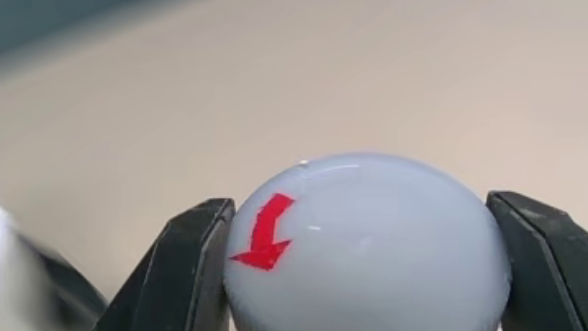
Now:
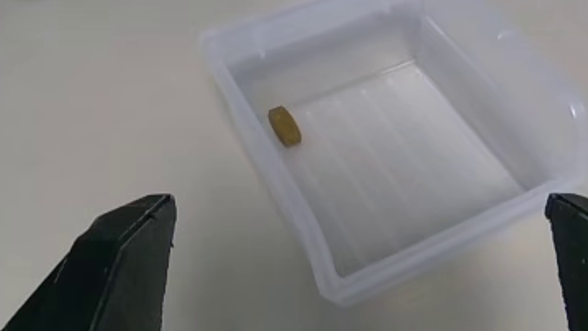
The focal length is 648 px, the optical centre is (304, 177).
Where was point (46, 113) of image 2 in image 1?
out of view
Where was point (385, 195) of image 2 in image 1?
out of view
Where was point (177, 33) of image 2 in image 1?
out of view
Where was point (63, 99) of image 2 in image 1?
out of view
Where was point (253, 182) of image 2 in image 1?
out of view
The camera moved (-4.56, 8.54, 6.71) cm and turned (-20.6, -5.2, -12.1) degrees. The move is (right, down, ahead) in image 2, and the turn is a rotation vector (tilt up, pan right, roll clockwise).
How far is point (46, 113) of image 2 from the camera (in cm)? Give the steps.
Same point in image 1: out of view, so can't triangulate
Depth by eye ≈ 26.8 cm
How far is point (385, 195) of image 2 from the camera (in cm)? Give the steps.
Same point in image 1: out of view, so can't triangulate
Depth by eye ≈ 23.6 cm
